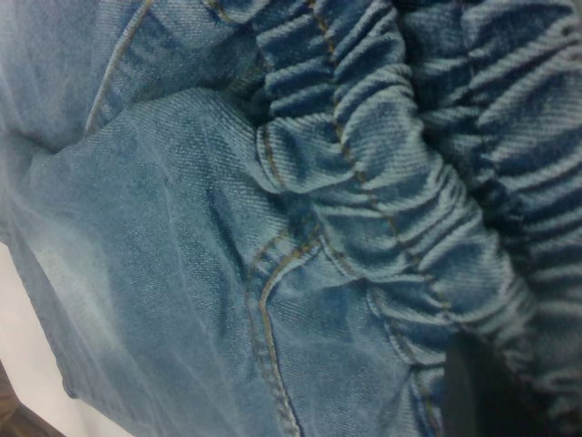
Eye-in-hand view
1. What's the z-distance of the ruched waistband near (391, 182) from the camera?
The ruched waistband near (391, 182) sits about 10.5 centimetres away.
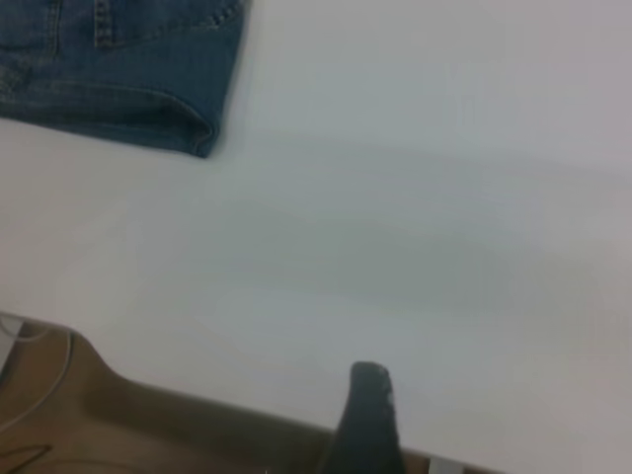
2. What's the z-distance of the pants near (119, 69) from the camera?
The pants near (119, 69) sits about 50.5 centimetres away.
